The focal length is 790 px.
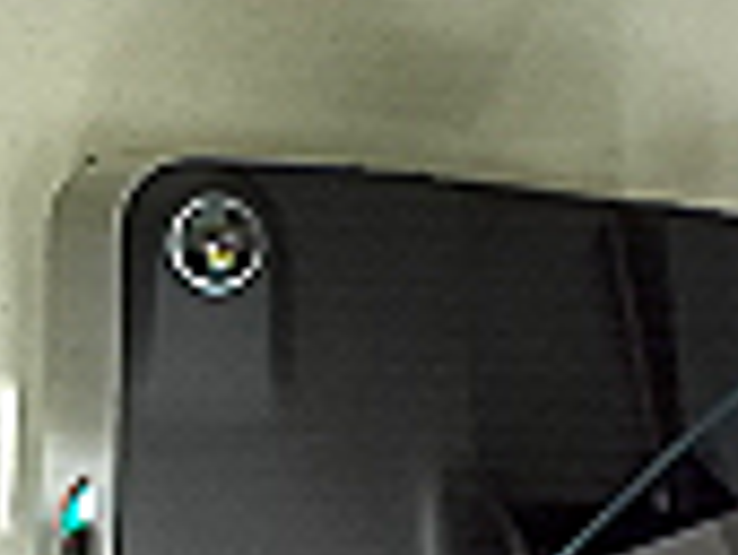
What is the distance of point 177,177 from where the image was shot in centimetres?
44.1

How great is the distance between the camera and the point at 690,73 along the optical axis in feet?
3.42

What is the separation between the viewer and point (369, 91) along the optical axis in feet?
2.69

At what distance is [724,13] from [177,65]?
75.6 cm

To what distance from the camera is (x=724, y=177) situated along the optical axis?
3.498ft

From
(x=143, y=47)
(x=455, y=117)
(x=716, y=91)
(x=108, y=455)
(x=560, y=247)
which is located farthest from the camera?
(x=716, y=91)

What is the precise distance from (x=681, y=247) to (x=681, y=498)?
7.55 inches

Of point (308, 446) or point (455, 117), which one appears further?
point (455, 117)

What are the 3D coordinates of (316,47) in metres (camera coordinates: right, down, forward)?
(-0.052, -0.228, 0.794)

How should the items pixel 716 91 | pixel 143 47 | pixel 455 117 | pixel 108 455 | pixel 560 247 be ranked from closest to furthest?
pixel 108 455 → pixel 560 247 → pixel 143 47 → pixel 455 117 → pixel 716 91

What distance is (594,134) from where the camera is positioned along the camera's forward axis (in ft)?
3.16

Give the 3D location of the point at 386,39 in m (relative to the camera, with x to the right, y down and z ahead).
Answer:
(0.018, -0.248, 0.833)

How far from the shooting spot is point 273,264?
1.508ft

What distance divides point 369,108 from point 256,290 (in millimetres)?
412

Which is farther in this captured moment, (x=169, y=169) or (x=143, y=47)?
(x=143, y=47)

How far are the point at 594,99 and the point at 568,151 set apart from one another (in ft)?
0.26

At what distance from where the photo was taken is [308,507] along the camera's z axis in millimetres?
445

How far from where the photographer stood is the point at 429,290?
0.50m

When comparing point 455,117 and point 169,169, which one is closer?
point 169,169

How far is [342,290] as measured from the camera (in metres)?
0.48

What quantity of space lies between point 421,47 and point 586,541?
0.55 meters

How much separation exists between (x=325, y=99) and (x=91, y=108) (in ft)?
0.74

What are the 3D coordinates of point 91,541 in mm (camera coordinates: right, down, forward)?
(-152, 146, 426)
